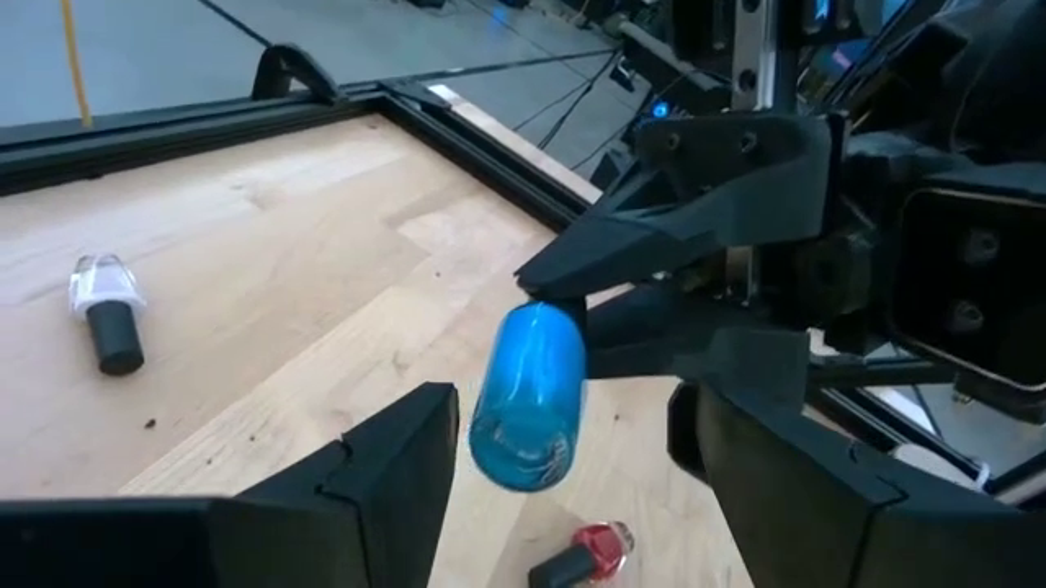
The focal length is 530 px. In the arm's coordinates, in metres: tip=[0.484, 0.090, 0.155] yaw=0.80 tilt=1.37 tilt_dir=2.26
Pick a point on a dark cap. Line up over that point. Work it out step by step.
Dark cap: pixel (110, 316)
Where the gripper would land: (576, 391)
Error right in the image ~ -0.144 m
Error up in the image ~ 0.103 m
Image right, in the arm's axes = (cos(yaw), sin(yaw)) = (cos(0.80), sin(0.80)) = (0.697, 0.717)
Image up, in the arm's axes = (-sin(yaw), cos(yaw)) = (-0.717, 0.697)
Move = error right * image right + error up * image up = -0.144 * (0.697, 0.717) + 0.103 * (-0.717, 0.697) = (-0.174, -0.031) m
Goal = tip + move = (0.484, 0.090) + (-0.174, -0.031) = (0.310, 0.059) m
Distance to move = sqrt((-0.174)**2 + (-0.031)**2) = 0.177 m
Lined up already (within 0.02 m)? 0.177 >= 0.02, so no
